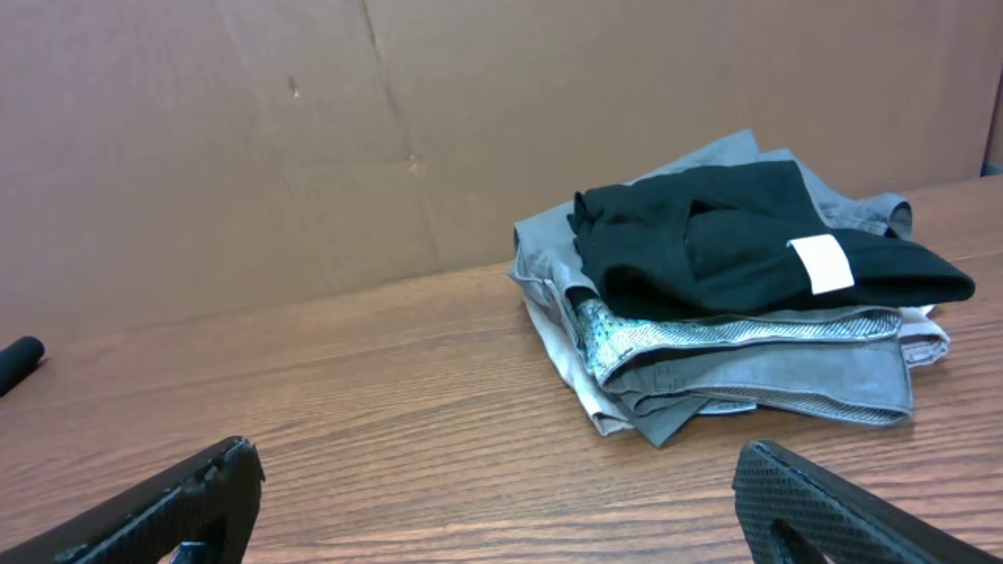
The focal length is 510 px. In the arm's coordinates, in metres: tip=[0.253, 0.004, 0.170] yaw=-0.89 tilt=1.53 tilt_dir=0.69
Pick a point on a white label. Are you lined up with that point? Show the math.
White label: pixel (820, 251)
Going straight down, the gripper lands: below the image
Gap right in the image ≈ 0.179 m
Gap up in the image ≈ 0.210 m
Image right, in the arm's axes = (cos(yaw), sin(yaw)) = (cos(-0.89), sin(-0.89)) = (0.629, -0.777)
Image up, in the arm's axes = (-sin(yaw), cos(yaw)) = (0.777, 0.629)
Move = gap right * image right + gap up * image up = 0.179 * (0.629, -0.777) + 0.210 * (0.777, 0.629) = (0.276, -0.007) m
Target = tip + move = (0.253, 0.004) + (0.276, -0.007) = (0.529, -0.003) m
Distance to move = sqrt(0.276^2 + (-0.007)^2) = 0.276 m
Lined up (within 0.02 m)? 0.276 >= 0.02, so no
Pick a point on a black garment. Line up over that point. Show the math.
Black garment: pixel (684, 234)
Going straight down, the gripper lands: below the image
Gap right in the image ≈ 0.108 m
Gap up in the image ≈ 0.242 m
Image right, in the arm's axes = (cos(yaw), sin(yaw)) = (cos(-0.89), sin(-0.89)) = (0.629, -0.777)
Image up, in the arm's axes = (-sin(yaw), cos(yaw)) = (0.777, 0.629)
Move = gap right * image right + gap up * image up = 0.108 * (0.629, -0.777) + 0.242 * (0.777, 0.629) = (0.256, 0.068) m
Target = tip + move = (0.253, 0.004) + (0.256, 0.068) = (0.509, 0.072) m
Distance to move = sqrt(0.256^2 + 0.068^2) = 0.265 m
Lined up to begin with (within 0.02 m)? 0.265 >= 0.02, so no
